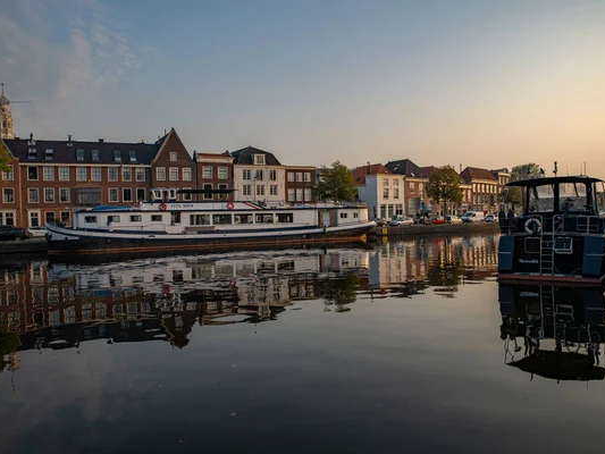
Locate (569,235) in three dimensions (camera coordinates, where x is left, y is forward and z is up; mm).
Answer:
(-10594, 19333, -338)

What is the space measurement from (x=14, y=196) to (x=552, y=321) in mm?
61399

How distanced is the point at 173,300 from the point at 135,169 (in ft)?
165

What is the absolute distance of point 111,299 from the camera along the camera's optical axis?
18.5 metres

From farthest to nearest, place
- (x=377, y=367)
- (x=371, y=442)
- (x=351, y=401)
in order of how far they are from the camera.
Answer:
(x=377, y=367), (x=351, y=401), (x=371, y=442)

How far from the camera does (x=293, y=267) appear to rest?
1116 inches

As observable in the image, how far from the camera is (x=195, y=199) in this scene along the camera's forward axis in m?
65.1

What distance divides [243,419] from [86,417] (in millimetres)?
2485

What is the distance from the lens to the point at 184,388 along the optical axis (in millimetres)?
8825

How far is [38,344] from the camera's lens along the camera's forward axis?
1219 cm

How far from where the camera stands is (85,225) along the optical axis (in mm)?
43234

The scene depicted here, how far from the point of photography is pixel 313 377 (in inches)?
363

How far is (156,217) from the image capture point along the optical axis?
45.2 metres

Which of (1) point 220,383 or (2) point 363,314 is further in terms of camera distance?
(2) point 363,314

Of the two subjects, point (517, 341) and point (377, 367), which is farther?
point (517, 341)

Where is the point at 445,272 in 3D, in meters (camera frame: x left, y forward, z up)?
(-7.25, 24.83, -2.33)

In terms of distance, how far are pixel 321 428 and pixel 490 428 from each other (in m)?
2.41

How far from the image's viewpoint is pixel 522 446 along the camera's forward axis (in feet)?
21.1

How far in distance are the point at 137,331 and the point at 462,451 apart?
9.42 m

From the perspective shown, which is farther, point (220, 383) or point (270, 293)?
point (270, 293)

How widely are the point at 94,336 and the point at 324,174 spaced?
60.2m

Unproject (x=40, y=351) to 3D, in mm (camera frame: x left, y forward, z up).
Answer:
(6060, 11588, -2875)

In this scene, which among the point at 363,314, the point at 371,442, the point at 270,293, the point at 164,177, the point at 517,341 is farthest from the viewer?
the point at 164,177
